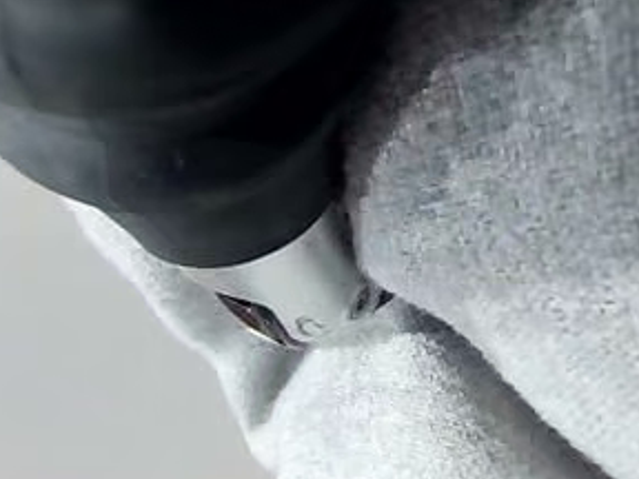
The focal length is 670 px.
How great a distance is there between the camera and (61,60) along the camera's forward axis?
55 mm

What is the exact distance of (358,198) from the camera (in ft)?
0.253

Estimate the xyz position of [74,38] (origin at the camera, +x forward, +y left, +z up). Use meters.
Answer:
(0.053, 0.018, 0.015)

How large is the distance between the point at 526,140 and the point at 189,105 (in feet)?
0.099

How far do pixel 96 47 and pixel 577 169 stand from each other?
3.9 cm

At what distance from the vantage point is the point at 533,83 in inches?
2.10

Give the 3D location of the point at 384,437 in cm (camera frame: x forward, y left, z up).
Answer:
(9.2, -0.9, -2.7)

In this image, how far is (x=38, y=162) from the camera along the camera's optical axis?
0.234 ft

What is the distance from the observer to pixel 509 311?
0.064m

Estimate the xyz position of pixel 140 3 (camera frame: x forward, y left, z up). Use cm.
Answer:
(5.0, 1.2, 1.7)

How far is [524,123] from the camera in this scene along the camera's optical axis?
5.5cm

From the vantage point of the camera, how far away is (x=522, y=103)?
5.5 cm

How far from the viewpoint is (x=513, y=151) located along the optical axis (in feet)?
0.185

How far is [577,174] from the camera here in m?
0.053

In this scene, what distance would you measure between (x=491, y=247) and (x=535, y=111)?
0.56 inches

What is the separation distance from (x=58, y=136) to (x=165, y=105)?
13 millimetres
